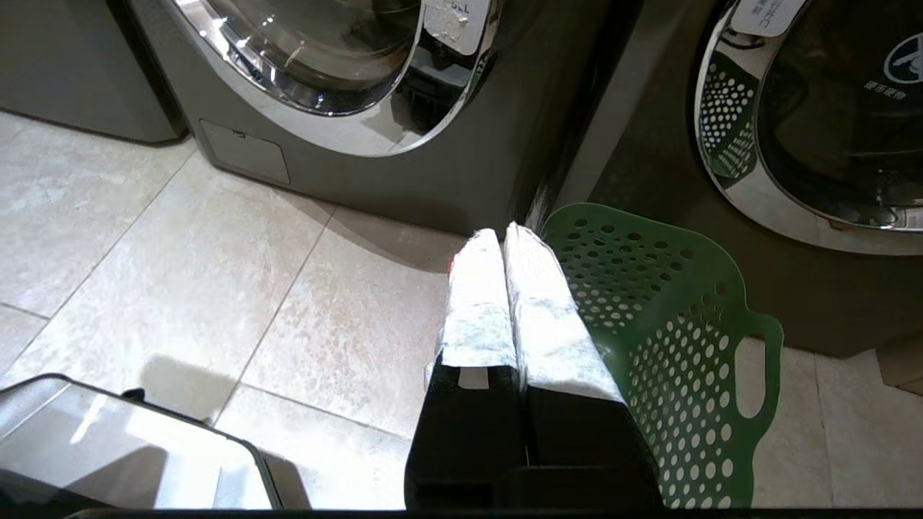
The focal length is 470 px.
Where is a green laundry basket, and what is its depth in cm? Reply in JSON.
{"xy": [655, 282], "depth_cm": 71.5}
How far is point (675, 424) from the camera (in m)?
0.65
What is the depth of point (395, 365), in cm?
79.1
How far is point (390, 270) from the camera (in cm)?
88.7
